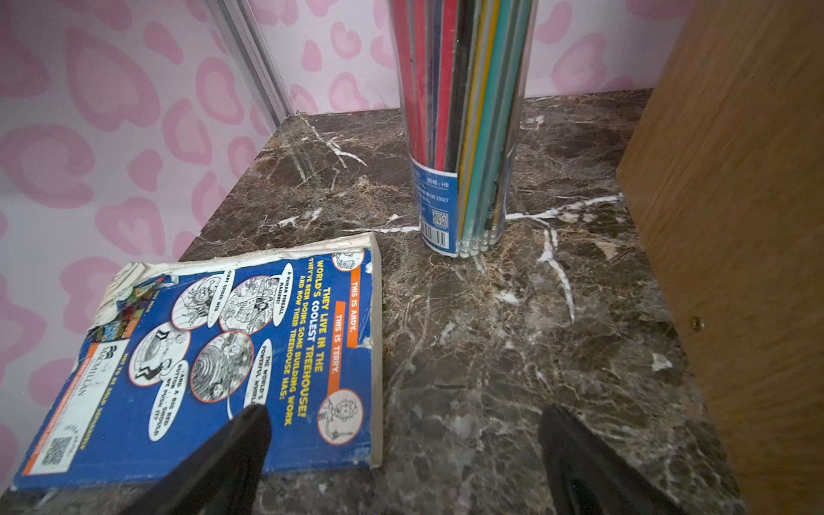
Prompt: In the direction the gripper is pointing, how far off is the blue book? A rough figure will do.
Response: 77mm.

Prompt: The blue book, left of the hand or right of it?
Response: Left.

